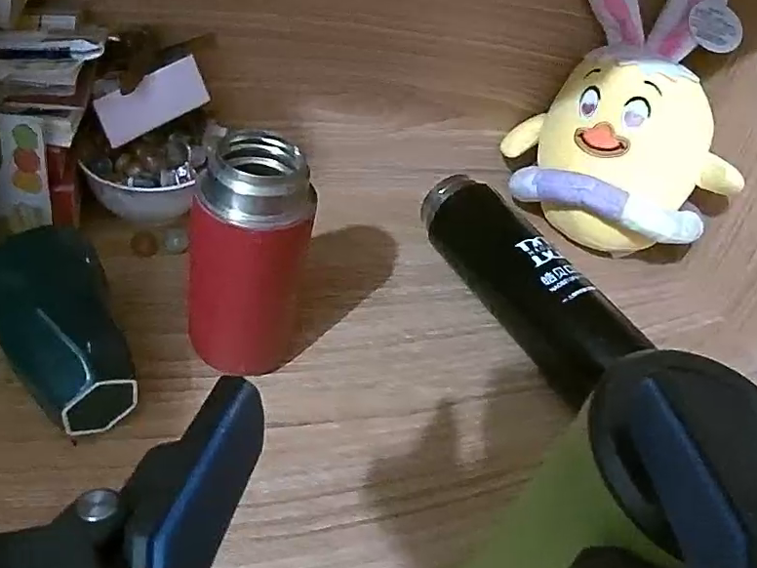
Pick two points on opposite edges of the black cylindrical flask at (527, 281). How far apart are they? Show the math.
Real span ≈ 6.2 cm
Edges: (492, 314), (559, 252)
Apparent span = sqrt((559 - 492)^2 + (314 - 252)^2) = 91 px
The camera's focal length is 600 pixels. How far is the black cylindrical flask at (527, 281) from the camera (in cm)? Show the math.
Distance from the camera = focal length * real span / apparent span = 600 * 6.2 / 91 = 40.9 cm
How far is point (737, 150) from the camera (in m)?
0.506
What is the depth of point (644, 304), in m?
0.502
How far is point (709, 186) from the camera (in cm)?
47.5
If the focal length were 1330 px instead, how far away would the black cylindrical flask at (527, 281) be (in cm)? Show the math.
Distance from the camera = focal length * real span / apparent span = 1330 * 6.2 / 91 = 90.6 cm
